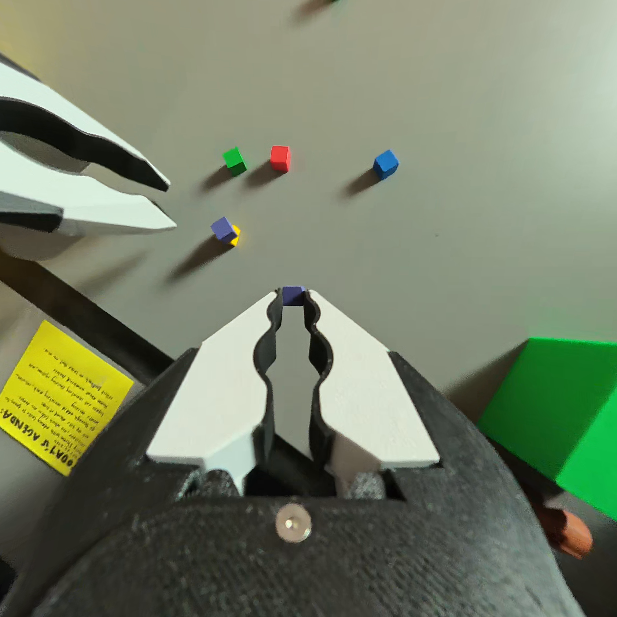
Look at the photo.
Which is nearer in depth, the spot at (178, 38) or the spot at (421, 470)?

spot at (421, 470)

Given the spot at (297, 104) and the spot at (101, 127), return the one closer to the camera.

spot at (101, 127)

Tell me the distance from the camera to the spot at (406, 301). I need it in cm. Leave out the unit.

17.9

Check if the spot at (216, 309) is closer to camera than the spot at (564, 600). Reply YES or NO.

NO

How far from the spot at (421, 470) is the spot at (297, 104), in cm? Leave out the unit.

20.7

